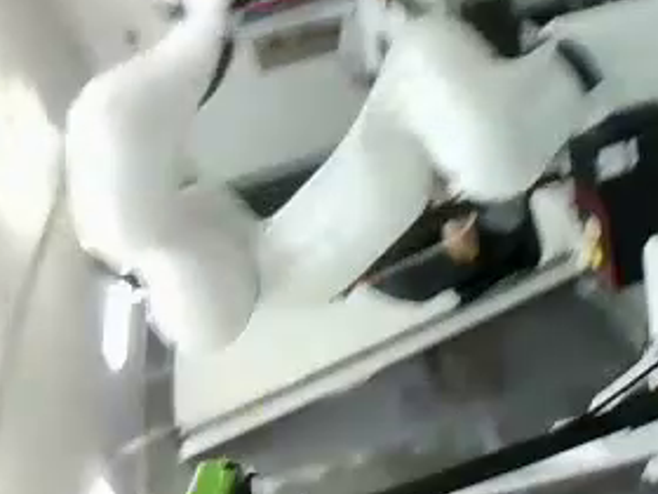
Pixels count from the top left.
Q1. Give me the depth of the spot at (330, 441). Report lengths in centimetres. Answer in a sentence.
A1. Seen from the camera, the spot at (330, 441) lies at a depth of 416.9 centimetres.

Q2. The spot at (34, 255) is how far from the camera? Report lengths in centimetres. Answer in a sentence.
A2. Relative to the camera, the spot at (34, 255) sits at a depth of 358.1 centimetres.

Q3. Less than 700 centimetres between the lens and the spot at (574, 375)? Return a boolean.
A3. true

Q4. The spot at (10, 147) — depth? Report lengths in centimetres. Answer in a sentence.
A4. The depth of the spot at (10, 147) is 370.8 centimetres.

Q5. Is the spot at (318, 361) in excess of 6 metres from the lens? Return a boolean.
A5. false

